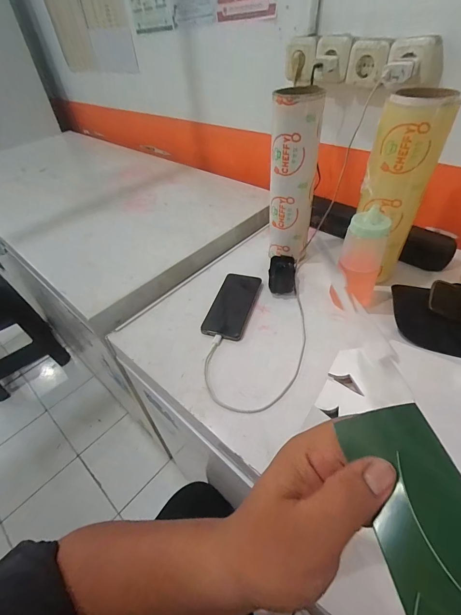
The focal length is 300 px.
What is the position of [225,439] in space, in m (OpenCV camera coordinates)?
(-0.006, 0.180, 0.402)

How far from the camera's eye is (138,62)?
1121 mm

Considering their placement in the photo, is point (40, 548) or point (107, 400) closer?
point (40, 548)

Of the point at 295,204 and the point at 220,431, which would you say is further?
the point at 295,204

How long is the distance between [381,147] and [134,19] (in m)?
1.076

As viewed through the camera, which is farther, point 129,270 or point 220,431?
point 129,270

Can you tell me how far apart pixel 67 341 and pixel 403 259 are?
161.5 centimetres

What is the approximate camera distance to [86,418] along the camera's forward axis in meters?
1.313

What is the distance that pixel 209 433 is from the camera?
41.7 cm

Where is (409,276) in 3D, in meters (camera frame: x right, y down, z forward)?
(0.374, -0.065, 0.619)

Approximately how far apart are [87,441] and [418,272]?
1.337 meters

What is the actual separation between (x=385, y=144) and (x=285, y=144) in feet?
0.503

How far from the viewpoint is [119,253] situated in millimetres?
698

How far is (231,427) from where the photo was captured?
416 millimetres

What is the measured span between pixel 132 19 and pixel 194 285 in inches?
41.24

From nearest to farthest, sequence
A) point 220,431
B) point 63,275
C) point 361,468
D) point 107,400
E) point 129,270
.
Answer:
1. point 361,468
2. point 220,431
3. point 129,270
4. point 63,275
5. point 107,400

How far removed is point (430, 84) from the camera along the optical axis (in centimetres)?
58.8

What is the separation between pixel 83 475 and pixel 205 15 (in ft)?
5.277

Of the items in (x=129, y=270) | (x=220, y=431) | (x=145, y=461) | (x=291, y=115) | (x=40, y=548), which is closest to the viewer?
(x=40, y=548)

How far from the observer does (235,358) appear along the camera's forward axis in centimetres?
50.3

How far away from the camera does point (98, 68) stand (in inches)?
51.36

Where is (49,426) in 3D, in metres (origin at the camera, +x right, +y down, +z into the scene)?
(-0.812, 0.533, 1.324)

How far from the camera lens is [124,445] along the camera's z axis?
4.020 feet
